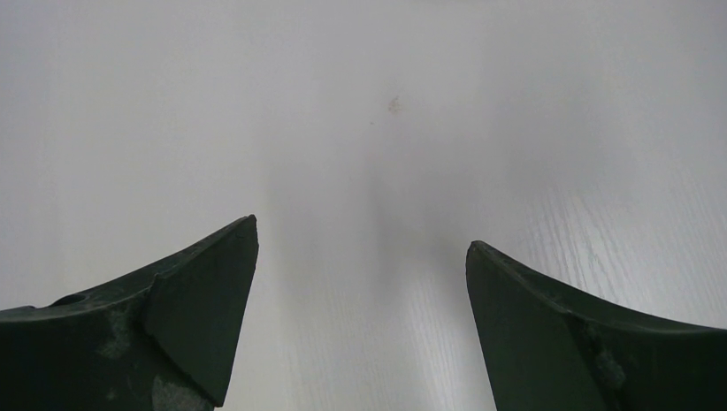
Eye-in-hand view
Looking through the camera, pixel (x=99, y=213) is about 37.2 centimeters away.
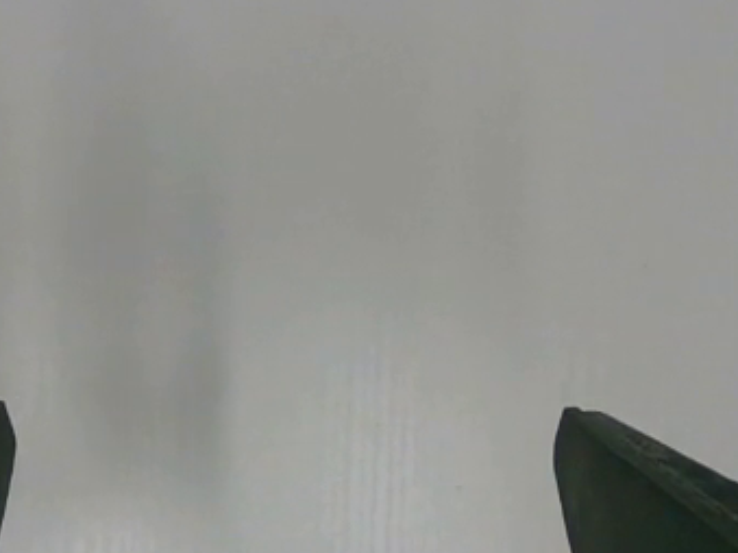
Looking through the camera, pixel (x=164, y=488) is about 29.0 centimeters away.
